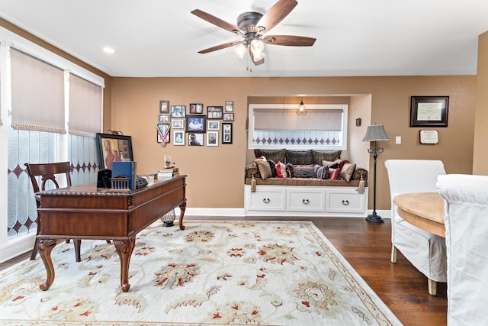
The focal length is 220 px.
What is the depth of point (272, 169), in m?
4.242
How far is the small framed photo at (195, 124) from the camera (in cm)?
396.5
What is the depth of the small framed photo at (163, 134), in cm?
398.0
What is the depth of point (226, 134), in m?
3.963
